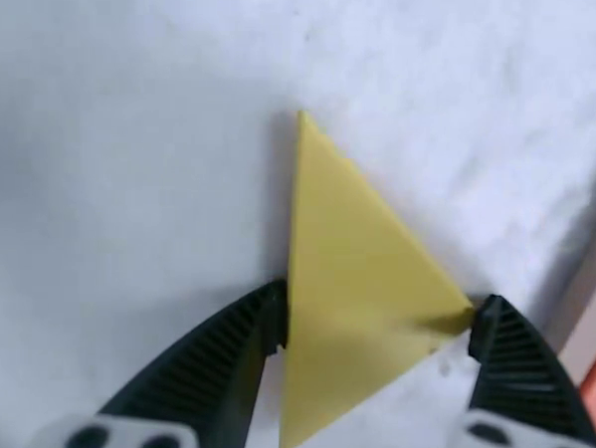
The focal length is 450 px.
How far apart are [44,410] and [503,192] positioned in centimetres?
16.2

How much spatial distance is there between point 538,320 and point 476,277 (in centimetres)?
2.5

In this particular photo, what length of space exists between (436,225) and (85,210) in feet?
0.30

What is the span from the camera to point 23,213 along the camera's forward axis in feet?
0.40

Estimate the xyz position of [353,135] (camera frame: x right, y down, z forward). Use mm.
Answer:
(14, -21, 108)

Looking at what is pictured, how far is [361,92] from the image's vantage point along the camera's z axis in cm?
10.4

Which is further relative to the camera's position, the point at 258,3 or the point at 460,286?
the point at 460,286

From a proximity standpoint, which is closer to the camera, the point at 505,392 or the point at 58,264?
the point at 505,392

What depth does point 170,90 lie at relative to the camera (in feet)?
0.35

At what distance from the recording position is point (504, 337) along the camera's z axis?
100 mm

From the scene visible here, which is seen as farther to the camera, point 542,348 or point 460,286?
point 460,286

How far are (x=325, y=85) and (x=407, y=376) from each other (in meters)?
0.09

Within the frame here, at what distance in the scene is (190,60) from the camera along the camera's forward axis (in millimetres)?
104

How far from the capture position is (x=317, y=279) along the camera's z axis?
0.378 feet

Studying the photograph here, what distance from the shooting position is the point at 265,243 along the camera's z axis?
0.12 metres

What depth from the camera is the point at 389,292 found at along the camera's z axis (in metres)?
0.12

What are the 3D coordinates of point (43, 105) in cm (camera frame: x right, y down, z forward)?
(-6.1, -2.8, 11.0)

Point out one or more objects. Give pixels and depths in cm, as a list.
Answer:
- yellow triangle (347, 253): 11.2 cm
